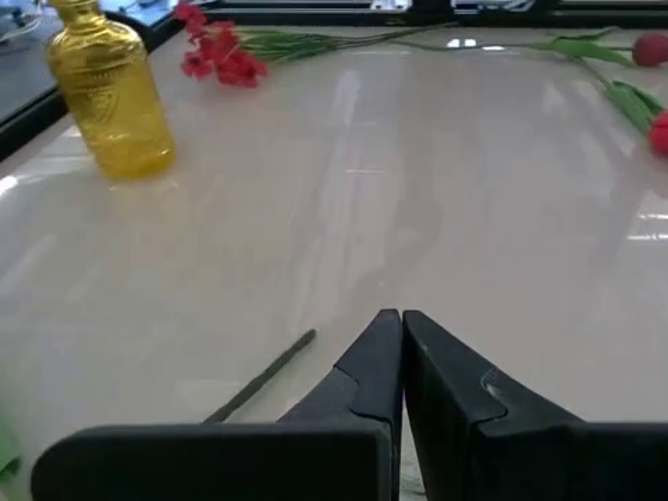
Between the spot at pixel 169,267 and the spot at pixel 330,365, the lens is nearest to the spot at pixel 330,365.
The spot at pixel 114,155 is at a depth of 35 cm.
From the viewpoint of this photo, the spot at pixel 469,109 is 43 cm away.
Of the spot at pixel 77,274 and the spot at pixel 9,469, the camera is farther from the spot at pixel 77,274.
Between the spot at pixel 114,155 and the spot at pixel 77,274, the distance is 11 cm.
